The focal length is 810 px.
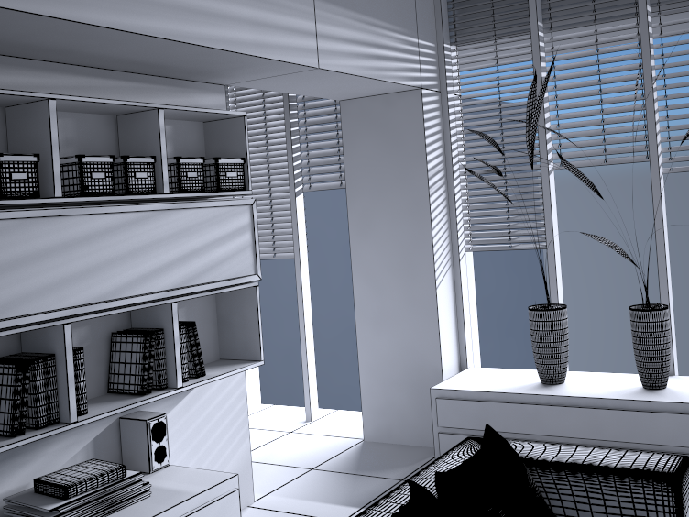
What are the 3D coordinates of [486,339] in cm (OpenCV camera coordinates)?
(275, 157, 1573)

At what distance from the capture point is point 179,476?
3522 millimetres

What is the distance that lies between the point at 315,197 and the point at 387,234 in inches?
286

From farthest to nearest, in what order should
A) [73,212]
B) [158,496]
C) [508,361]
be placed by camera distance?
[508,361] → [158,496] → [73,212]

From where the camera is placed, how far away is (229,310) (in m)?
4.14

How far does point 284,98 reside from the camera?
5.82 m

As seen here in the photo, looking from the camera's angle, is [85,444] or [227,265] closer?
[85,444]

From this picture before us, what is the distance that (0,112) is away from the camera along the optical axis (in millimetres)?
3171

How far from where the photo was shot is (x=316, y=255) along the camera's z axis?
40.4 ft

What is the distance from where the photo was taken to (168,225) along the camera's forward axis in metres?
3.51

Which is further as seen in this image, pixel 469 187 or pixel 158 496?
pixel 469 187

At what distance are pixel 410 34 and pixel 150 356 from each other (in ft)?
8.21

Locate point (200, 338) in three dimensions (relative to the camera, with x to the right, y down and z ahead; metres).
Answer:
(-0.71, 0.39, 4.08)

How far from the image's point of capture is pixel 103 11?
2.84m

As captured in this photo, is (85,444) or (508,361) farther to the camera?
(508,361)

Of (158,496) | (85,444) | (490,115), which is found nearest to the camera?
(158,496)

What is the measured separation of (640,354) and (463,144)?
1.77 metres

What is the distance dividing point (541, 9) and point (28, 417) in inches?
141

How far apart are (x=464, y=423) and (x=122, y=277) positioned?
220cm

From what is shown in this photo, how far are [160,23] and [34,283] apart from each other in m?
1.07

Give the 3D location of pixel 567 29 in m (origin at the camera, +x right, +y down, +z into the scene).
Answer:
(1.43, -1.46, 5.02)

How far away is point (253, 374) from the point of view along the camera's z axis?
649cm

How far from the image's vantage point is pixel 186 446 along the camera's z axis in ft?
13.2
